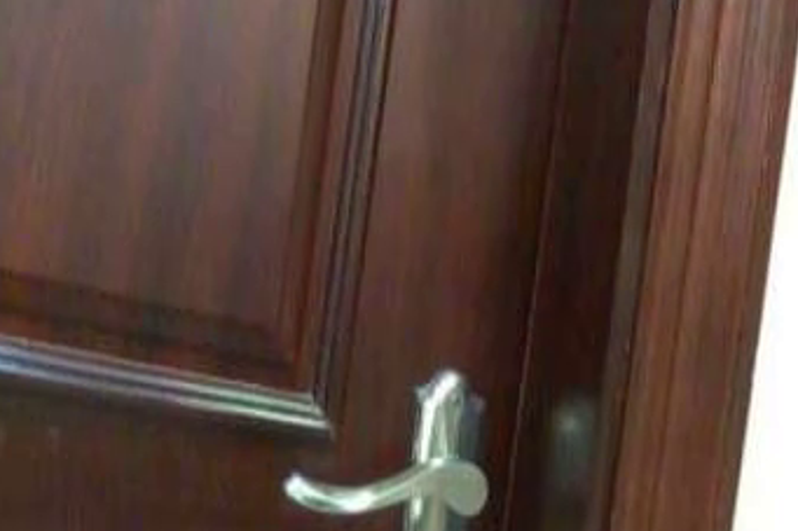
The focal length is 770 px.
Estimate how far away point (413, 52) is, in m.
0.49
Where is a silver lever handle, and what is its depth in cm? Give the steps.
Location: (443, 480)
Edges: (284, 487), (487, 487)
Size in the image = 487 - 284 = 203 px
Physical size ~ 12.6 cm
Depth = focal length * physical size / size in the image = 770 * 12.6 / 203 = 47.8 cm
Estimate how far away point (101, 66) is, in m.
0.44
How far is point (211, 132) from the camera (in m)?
0.46
